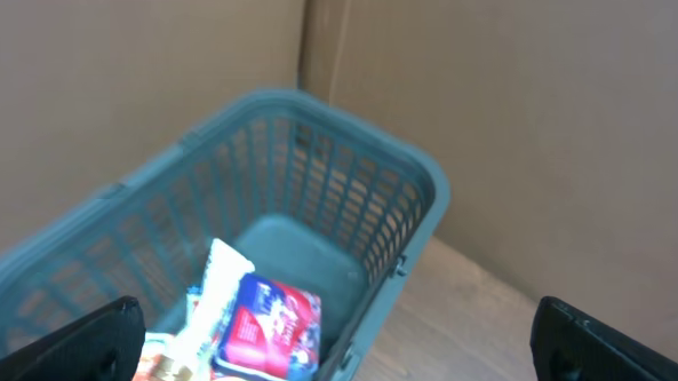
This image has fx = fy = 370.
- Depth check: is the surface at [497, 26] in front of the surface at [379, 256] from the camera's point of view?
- yep
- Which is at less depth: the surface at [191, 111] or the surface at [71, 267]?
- the surface at [71, 267]
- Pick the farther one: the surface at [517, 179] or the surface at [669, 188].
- the surface at [517, 179]
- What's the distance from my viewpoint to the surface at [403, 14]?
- about 0.545 m
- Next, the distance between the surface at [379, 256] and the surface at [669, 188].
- about 0.381 m
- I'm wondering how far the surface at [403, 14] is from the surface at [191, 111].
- about 0.360 m
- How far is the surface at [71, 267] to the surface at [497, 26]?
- about 0.564 m
